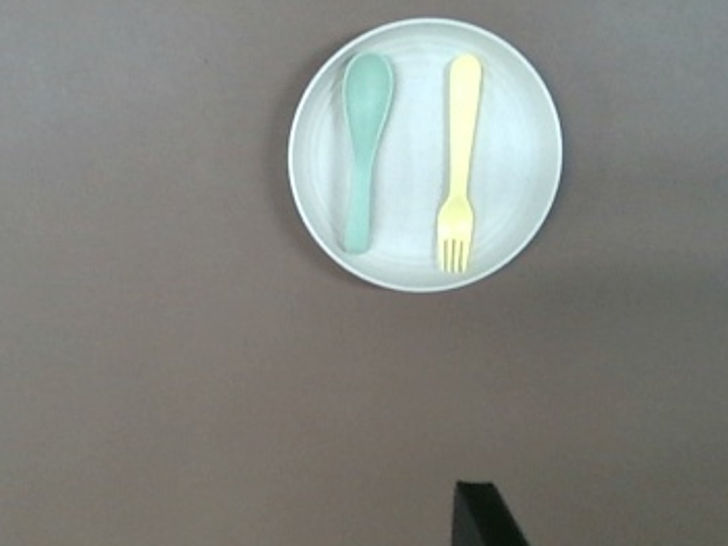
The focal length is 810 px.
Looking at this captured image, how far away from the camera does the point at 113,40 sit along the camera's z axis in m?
0.576

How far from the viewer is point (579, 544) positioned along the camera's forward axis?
69.0cm

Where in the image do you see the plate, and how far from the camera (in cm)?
(409, 160), 61.4 cm

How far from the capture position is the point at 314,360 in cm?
64.0

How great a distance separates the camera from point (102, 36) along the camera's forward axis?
574 millimetres

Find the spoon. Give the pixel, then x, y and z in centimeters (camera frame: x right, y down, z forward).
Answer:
(366,148), at (0.0, -9.3, 59.9)

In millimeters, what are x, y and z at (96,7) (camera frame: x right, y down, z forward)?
(-199, -198, 569)

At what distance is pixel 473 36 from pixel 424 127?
0.075 meters

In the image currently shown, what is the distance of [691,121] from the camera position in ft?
2.066

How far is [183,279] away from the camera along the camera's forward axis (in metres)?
0.617

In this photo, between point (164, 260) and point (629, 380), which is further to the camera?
point (629, 380)

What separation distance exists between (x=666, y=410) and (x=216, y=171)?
40.2 centimetres

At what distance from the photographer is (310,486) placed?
660 millimetres

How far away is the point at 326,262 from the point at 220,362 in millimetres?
115

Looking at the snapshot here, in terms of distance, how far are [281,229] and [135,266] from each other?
0.117 metres

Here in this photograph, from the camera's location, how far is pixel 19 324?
24.08 inches

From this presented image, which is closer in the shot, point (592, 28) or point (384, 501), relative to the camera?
point (592, 28)

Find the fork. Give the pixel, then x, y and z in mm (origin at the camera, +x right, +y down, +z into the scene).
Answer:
[459, 165], at (70, -82, 613)

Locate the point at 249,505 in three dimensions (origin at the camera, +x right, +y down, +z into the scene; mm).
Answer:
(-94, 188, 659)
